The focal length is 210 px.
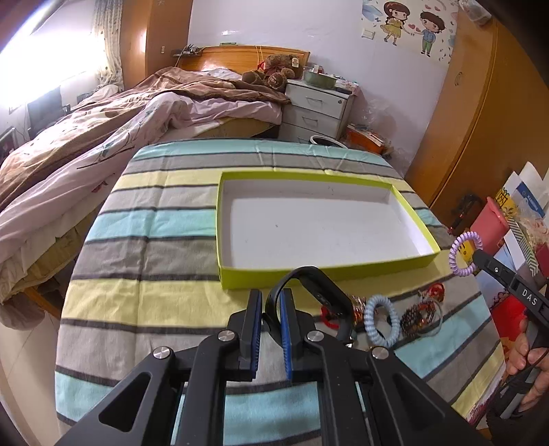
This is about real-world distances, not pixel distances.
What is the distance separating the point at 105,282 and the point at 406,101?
1.86m

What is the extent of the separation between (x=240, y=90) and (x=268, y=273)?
127.4cm

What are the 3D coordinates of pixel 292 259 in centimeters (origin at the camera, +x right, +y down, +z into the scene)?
(2.1, 2.0, 21.8)

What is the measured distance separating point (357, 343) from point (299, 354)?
5.23 inches

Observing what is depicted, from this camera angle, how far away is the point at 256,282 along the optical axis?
18.1 cm

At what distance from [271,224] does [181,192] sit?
13.6 cm

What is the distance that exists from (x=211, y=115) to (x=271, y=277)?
2.979ft

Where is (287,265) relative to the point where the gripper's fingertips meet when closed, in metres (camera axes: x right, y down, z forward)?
(0.015, -0.009, 0.081)

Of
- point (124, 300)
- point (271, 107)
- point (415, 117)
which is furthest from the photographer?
point (415, 117)

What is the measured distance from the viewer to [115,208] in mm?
228

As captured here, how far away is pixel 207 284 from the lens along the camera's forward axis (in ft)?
0.61

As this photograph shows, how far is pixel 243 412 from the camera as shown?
116mm

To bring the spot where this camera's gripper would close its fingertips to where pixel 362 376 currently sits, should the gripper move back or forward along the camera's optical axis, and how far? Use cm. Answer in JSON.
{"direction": "back", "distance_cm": 7.3}

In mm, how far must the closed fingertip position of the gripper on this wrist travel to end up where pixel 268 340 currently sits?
57

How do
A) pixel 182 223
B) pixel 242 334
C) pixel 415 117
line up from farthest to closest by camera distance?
pixel 415 117
pixel 182 223
pixel 242 334

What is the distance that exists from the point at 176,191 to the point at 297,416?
0.970 feet

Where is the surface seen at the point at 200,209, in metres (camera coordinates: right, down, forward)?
(-0.090, -0.038, 0.251)

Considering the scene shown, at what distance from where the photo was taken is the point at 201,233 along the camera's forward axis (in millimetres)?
225

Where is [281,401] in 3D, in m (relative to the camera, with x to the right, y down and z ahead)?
(0.007, 0.123, 0.126)

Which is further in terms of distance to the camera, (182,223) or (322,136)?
(322,136)

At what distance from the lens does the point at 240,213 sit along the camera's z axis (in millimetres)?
254

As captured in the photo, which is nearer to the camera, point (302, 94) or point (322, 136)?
point (302, 94)

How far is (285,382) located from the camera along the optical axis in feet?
0.45

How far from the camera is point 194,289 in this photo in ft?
0.59

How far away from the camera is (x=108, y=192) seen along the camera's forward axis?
0.49 metres

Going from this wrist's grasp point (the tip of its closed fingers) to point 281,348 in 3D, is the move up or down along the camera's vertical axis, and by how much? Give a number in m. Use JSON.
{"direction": "down", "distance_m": 0.055}

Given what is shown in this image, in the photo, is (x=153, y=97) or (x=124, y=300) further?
(x=153, y=97)
